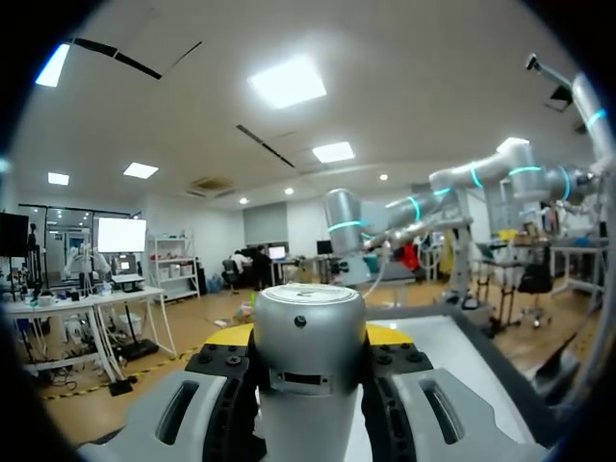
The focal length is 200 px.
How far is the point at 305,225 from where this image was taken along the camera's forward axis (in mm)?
5148

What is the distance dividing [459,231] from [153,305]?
5.33m

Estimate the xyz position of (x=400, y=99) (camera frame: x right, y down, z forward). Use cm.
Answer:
(103.2, -162.5, 182.5)

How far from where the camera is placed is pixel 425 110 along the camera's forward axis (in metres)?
1.95

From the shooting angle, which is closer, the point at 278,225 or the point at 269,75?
the point at 269,75

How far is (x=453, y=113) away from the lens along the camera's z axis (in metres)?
1.86

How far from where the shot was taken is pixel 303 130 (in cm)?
253.5

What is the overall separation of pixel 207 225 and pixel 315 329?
5.62 meters

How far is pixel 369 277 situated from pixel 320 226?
14.832 ft

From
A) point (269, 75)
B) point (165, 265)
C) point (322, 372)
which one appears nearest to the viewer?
point (322, 372)

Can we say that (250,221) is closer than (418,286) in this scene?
No

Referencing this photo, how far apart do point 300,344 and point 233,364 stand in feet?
0.09

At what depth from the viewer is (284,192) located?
4.89 meters

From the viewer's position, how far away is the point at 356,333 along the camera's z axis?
0.251ft

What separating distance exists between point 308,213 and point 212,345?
16.802 feet

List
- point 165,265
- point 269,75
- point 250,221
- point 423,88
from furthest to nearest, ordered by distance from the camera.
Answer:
point 250,221, point 165,265, point 423,88, point 269,75

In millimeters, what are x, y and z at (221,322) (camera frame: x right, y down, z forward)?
(-1371, 1281, 2673)

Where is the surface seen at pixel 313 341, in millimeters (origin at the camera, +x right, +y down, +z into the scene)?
(0, 38, 69)

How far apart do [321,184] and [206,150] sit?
270.8 centimetres

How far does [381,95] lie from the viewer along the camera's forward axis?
1806 millimetres

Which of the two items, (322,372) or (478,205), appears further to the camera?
(478,205)

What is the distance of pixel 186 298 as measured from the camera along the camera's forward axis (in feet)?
12.99

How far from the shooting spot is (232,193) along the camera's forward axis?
4.69m
